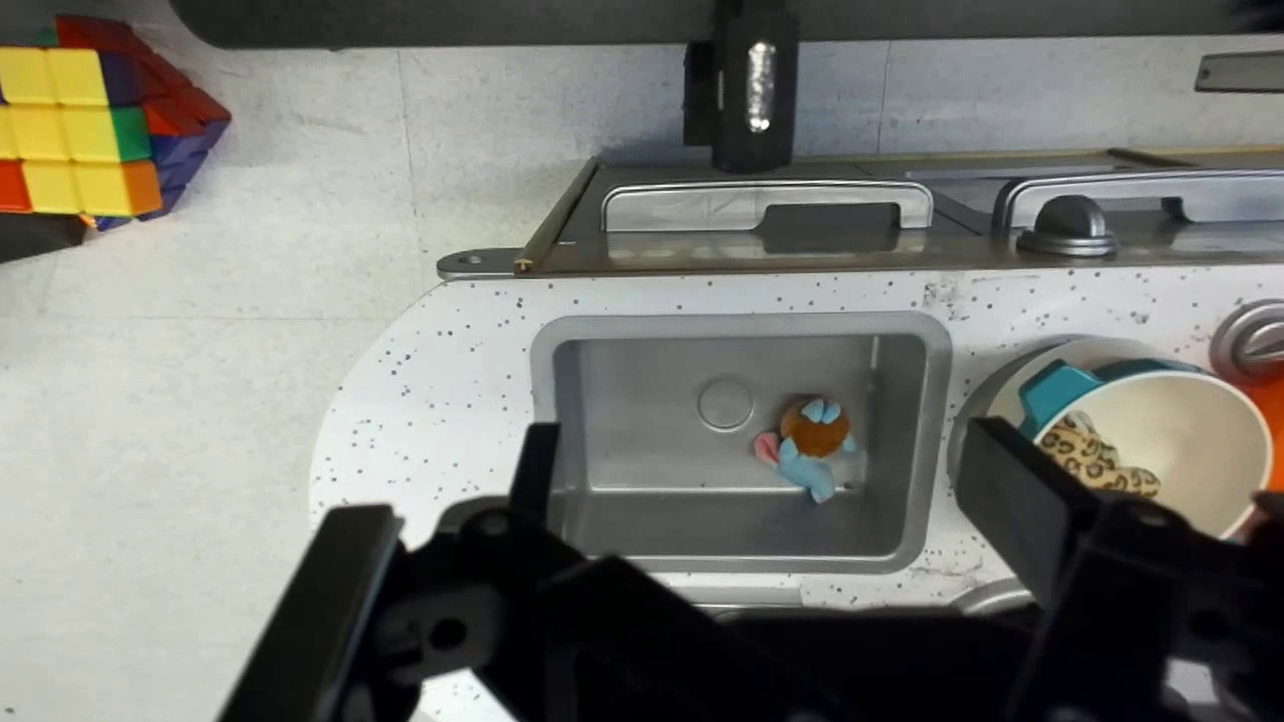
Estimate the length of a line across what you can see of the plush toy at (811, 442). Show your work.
Real size ≈ 7.0 cm
Edges: (785, 479), (839, 404)
Size in the image = √((839 − 785)² + (479 − 404)²) = 92 px
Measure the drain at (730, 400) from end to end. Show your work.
Real size ≈ 4.0 cm
Edges: (700, 416), (748, 392)
Size in the image = √((748 − 700)² + (416 − 392)²) = 54 px
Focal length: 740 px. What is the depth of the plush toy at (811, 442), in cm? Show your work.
Depth = focal length × real size / size in the image = 740 × 7.0 / 92 = 56.3 cm
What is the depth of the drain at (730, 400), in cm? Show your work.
Depth = focal length × real size / size in the image = 740 × 4.0 / 54 = 54.8 cm
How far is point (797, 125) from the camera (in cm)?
95.5
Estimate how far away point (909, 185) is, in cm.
54.9
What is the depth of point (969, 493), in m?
0.159
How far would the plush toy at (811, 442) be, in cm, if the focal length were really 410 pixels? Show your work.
Depth = focal length × real size / size in the image = 410 × 7.0 / 92 = 31.2 cm
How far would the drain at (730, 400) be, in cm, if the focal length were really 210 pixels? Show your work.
Depth = focal length × real size / size in the image = 210 × 4.0 / 54 = 15.6 cm
